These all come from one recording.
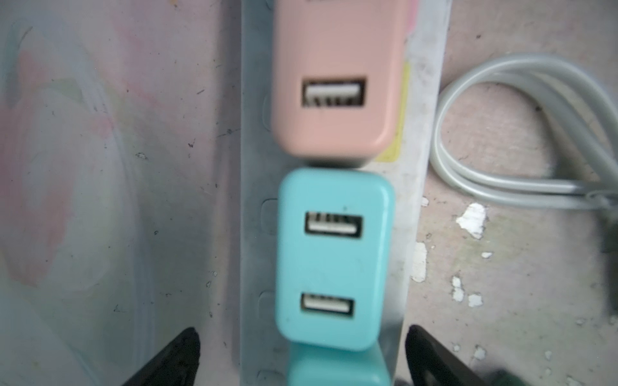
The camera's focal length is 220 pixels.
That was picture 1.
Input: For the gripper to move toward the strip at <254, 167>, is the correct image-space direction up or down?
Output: Up
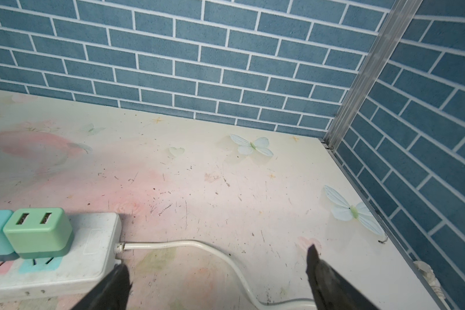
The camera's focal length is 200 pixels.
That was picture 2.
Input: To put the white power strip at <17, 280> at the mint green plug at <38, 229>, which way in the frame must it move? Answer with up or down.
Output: Up
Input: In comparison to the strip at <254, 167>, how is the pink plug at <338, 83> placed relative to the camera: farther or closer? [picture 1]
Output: Closer
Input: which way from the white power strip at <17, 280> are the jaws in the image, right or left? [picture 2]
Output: Right
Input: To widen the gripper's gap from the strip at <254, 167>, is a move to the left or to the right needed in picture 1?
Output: Right
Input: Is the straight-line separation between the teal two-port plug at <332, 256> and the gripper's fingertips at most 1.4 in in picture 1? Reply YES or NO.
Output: NO
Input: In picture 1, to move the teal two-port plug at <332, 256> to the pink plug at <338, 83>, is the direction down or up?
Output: Up
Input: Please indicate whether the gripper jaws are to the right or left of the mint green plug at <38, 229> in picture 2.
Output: Right
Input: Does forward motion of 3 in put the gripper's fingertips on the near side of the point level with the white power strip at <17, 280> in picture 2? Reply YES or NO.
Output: NO
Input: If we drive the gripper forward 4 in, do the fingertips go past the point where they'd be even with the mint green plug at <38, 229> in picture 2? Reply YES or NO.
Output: YES
